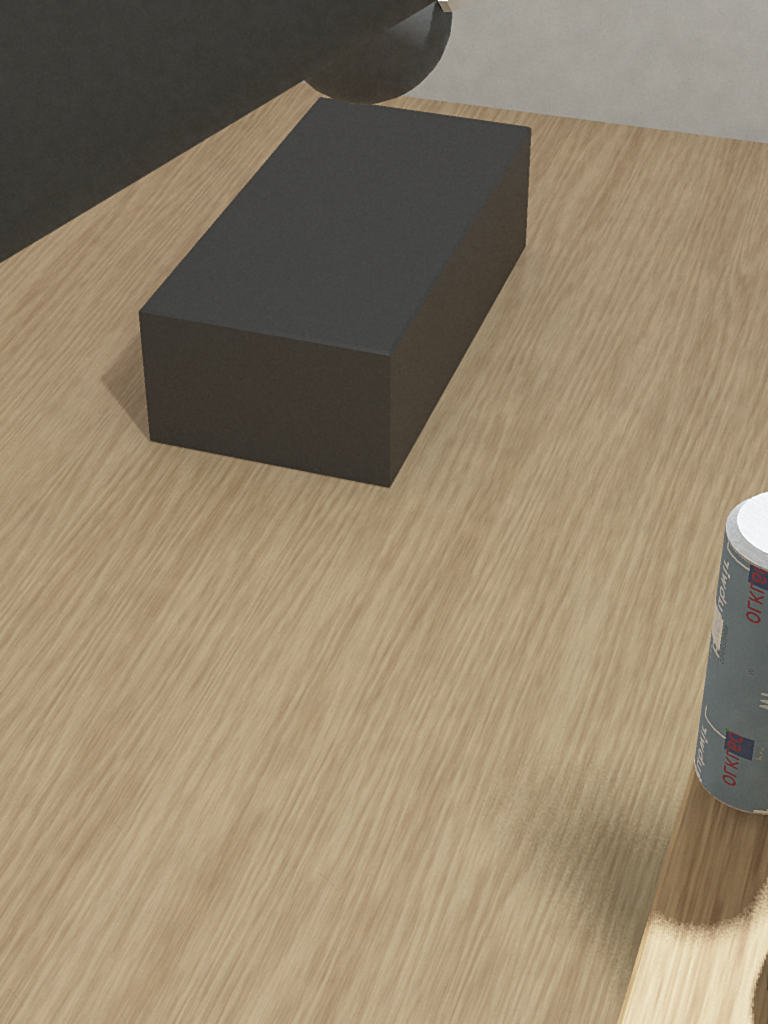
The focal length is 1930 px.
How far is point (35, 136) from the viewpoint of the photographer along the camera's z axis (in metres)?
0.275

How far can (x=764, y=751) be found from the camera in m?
0.774

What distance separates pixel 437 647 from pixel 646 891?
0.436m

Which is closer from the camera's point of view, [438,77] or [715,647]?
[715,647]

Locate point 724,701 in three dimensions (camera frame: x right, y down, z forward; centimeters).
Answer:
(13.6, 7.6, 77.2)

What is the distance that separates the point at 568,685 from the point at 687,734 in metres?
0.152

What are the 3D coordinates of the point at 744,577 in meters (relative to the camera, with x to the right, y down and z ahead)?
(0.137, 0.025, 0.733)

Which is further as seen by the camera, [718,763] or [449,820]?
[449,820]

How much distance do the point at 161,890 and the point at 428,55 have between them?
1.357 m

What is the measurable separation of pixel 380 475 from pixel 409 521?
8.5 cm

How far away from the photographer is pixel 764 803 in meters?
0.791

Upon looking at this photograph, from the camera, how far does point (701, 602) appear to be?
93.02 inches

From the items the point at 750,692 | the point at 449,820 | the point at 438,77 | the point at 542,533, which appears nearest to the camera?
the point at 750,692

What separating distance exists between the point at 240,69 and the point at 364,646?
2.020m

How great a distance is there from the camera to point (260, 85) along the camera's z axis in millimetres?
299

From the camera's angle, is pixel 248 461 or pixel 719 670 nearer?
pixel 719 670

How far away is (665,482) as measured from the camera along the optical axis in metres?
2.563

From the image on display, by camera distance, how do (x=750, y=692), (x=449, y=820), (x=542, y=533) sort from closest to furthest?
(x=750, y=692) < (x=449, y=820) < (x=542, y=533)

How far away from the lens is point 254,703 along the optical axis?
87.30 inches

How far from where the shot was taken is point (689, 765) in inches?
84.08

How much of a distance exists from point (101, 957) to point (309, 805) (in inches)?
11.42

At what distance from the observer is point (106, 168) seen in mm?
289

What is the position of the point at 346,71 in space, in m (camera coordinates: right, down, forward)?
(-0.015, -0.178, 0.780)
